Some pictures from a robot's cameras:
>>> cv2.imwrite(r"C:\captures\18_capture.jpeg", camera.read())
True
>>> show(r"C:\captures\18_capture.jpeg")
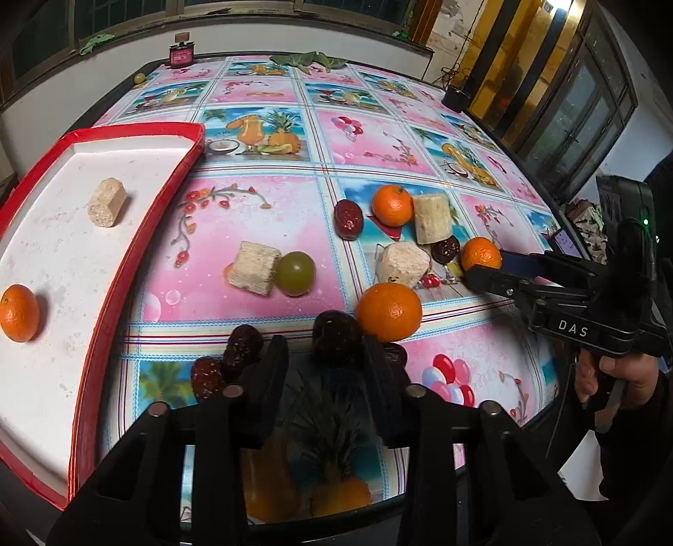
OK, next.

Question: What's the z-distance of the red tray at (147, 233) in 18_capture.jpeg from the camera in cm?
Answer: 13.0 cm.

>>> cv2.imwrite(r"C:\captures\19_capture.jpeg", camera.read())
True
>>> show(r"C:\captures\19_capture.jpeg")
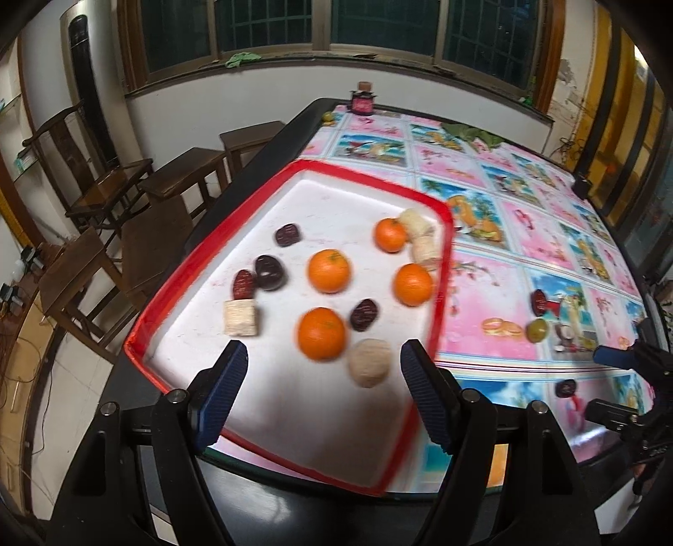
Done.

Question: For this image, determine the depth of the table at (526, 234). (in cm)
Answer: 29.5 cm.

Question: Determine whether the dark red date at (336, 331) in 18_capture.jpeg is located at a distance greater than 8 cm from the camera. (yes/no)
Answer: Yes.

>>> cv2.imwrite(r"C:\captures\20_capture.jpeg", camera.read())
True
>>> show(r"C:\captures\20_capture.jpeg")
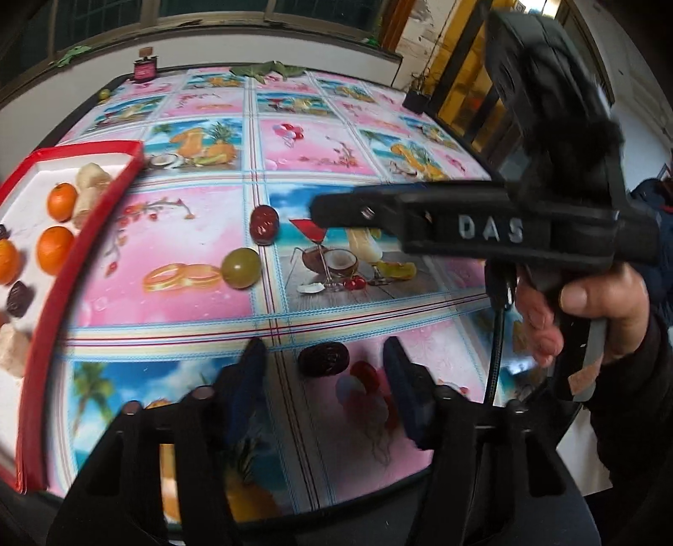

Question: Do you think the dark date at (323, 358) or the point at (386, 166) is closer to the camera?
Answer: The dark date at (323, 358).

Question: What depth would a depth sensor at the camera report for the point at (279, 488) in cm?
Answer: 9.6 cm.

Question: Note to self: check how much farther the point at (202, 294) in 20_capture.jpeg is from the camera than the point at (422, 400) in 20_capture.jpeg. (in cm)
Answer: 7.4 cm.

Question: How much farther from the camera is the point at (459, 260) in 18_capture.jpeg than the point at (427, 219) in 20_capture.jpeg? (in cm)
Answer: 12.4 cm.

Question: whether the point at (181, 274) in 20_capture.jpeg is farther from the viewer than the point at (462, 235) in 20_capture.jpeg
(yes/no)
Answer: Yes.

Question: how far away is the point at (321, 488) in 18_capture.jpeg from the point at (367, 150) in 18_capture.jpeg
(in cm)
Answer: 29.9 cm.

